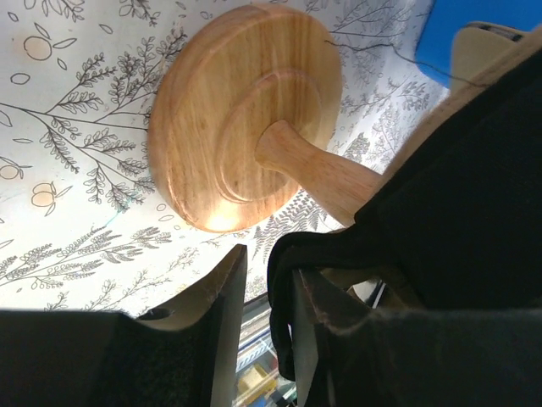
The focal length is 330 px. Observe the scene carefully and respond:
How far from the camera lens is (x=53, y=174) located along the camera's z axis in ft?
0.51

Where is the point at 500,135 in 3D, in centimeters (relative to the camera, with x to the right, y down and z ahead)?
(7.3, -2.3, 10.4)

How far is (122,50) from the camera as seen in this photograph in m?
0.15

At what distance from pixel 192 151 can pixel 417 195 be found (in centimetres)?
11.6

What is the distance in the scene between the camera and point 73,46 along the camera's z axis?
13.4cm

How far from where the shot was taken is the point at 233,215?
23.6 centimetres

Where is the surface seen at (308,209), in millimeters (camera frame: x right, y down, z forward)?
(40, 2, 372)

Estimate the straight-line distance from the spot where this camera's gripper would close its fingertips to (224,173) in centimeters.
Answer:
6.9

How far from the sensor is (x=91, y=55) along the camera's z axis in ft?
0.46

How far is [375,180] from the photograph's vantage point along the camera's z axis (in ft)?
0.55

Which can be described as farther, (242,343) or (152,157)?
(242,343)

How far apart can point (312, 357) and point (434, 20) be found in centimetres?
36.4

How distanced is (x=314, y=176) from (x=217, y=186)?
0.202 feet

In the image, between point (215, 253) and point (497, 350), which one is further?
point (215, 253)

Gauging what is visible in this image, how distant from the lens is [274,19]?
171 mm

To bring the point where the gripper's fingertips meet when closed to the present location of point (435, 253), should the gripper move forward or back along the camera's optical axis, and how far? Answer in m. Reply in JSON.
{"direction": "back", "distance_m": 0.028}

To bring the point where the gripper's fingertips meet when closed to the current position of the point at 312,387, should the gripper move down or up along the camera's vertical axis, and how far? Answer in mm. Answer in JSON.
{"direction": "down", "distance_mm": 19}

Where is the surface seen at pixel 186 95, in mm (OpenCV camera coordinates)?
(-42, -55, 159)

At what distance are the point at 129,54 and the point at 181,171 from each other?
61 millimetres

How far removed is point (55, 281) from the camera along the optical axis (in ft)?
0.62

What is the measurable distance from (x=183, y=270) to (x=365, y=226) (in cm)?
18.2

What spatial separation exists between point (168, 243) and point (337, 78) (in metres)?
0.17

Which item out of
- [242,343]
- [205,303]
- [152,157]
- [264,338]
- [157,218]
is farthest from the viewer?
[264,338]

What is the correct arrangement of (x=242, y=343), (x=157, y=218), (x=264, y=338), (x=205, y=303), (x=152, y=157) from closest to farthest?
1. (x=205, y=303)
2. (x=152, y=157)
3. (x=157, y=218)
4. (x=242, y=343)
5. (x=264, y=338)

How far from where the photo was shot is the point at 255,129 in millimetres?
197

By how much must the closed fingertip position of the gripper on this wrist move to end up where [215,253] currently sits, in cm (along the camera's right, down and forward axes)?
(-4.7, 2.1, 14.1)

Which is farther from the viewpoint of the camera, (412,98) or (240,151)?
(412,98)
